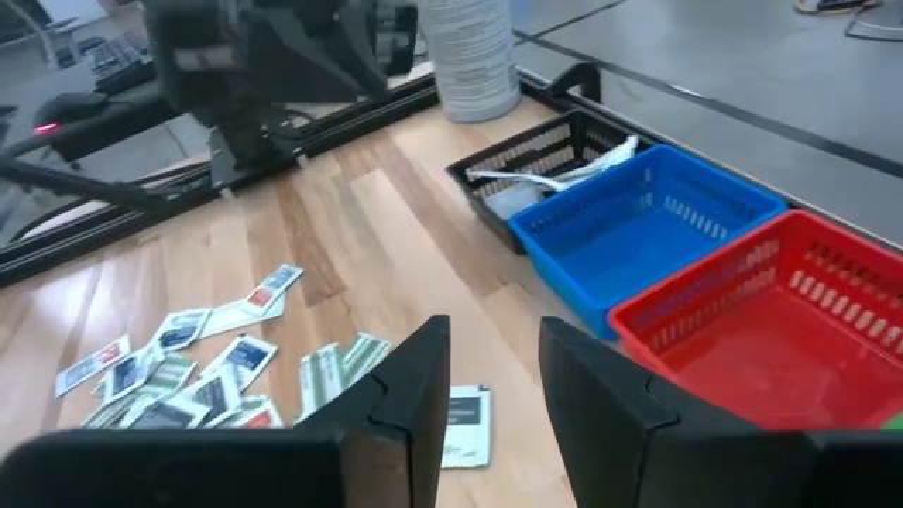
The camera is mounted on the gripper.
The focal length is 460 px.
Out of reach or not: with a 0.6 meters straight-line reach from the fingertips, is the black bin at x=566, y=141 out of reach?
Answer:
no
Keeping the blue bin at x=635, y=223 still, would the gripper need to go left to be in line with it?
Answer:
no
To get to the black bin at x=566, y=141, does the blue bin at x=635, y=223 need to travel up or down in the frame?
Answer:
up
